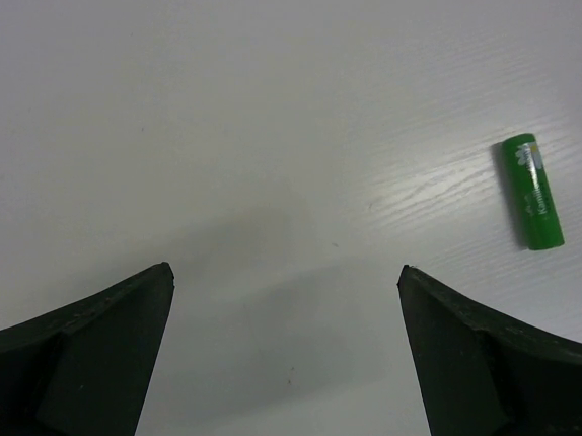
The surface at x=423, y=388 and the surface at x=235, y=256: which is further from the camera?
surface at x=235, y=256

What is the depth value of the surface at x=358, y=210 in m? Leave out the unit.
0.249

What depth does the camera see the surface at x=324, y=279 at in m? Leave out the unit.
0.250

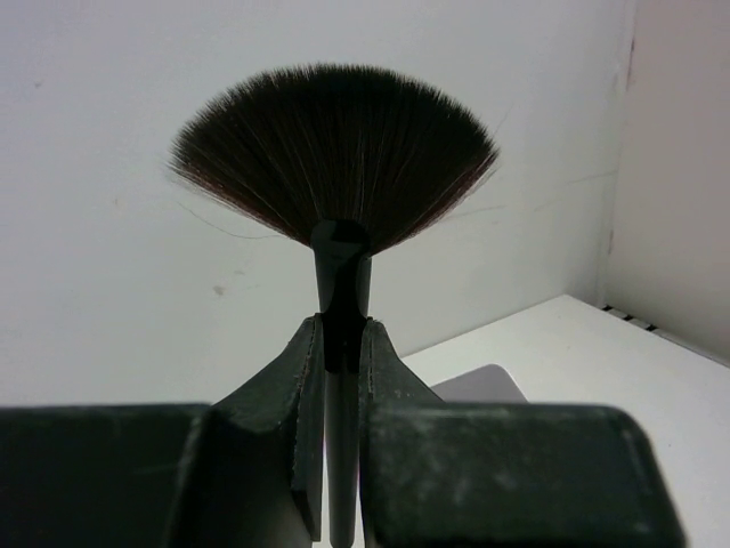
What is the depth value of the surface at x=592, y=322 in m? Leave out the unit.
0.520

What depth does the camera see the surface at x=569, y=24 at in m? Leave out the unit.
0.448

